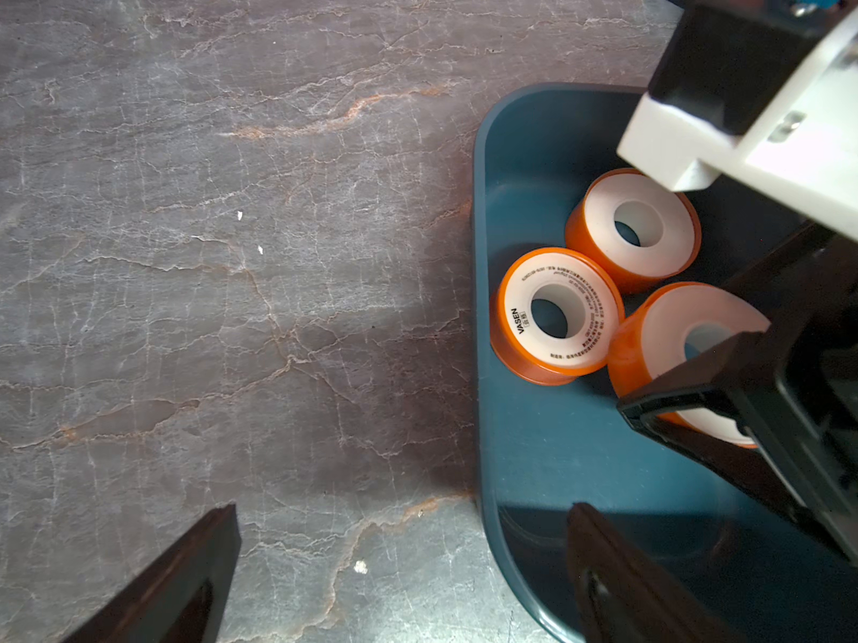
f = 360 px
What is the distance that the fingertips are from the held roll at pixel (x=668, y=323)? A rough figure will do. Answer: ~16 centimeters
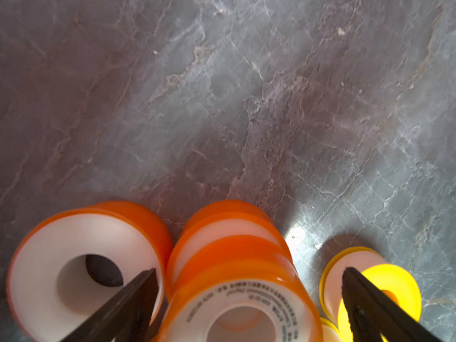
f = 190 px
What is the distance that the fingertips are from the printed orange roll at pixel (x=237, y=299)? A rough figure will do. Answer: ~2 centimeters
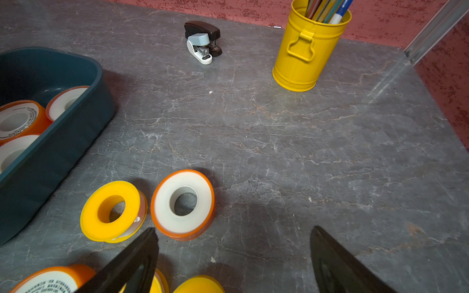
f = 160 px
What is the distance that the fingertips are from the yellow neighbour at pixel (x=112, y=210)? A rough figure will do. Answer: ~18 centimeters
